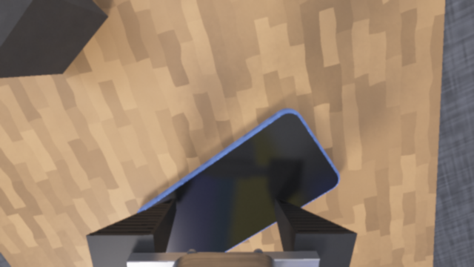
[INFO] gripper-closest of the phone at (248, 185) and the block at (44, 35): the phone
[INFO] L/R of the spot at pixel (334, 80) w.r.t. gripper: right
[INFO] gap fingertips the spot at pixel (248, 12): 13.3 cm
[INFO] the spot at pixel (296, 72) left/right from fingers: right 4.9 cm
[INFO] the spot at pixel (296, 72) offset from the gripper tips along pointing direction: 0.8 cm
[INFO] the spot at pixel (334, 80) offset from the gripper tips along pointing direction: 0.7 cm
